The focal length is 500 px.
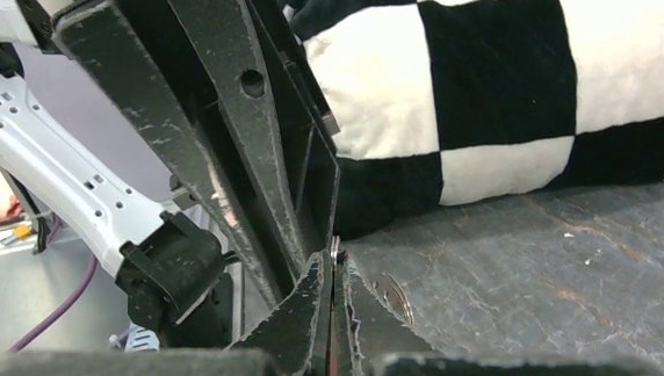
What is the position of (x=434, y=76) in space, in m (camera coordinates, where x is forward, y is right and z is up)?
(0.523, 0.107, 0.116)

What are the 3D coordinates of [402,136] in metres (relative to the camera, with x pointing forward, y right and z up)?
(0.539, 0.075, 0.055)

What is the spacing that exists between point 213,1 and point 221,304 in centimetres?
44.3

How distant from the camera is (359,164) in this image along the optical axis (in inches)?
22.21

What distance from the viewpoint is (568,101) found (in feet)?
1.724

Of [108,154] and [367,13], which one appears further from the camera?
[108,154]

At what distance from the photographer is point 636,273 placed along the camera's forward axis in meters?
0.506

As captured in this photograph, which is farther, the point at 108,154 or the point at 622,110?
the point at 108,154

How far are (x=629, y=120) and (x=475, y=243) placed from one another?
0.215 metres

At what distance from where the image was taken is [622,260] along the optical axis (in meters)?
0.525

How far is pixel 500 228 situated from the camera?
0.600 meters

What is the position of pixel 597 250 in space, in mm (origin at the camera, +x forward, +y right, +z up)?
(545, 293, -69)

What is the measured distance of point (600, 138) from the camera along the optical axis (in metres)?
0.552

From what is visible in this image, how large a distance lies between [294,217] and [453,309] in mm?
381

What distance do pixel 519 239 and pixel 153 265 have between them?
40.1 centimetres

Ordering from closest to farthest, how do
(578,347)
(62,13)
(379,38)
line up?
(62,13) < (578,347) < (379,38)

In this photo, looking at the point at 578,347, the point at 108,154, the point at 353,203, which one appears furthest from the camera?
the point at 108,154

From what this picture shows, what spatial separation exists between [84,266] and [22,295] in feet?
0.258

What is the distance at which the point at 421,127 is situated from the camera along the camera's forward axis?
1.751ft

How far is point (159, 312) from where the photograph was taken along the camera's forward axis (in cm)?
42.7

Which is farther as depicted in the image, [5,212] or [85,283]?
[5,212]

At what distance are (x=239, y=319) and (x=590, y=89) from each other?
44.8 cm

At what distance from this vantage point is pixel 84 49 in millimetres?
156
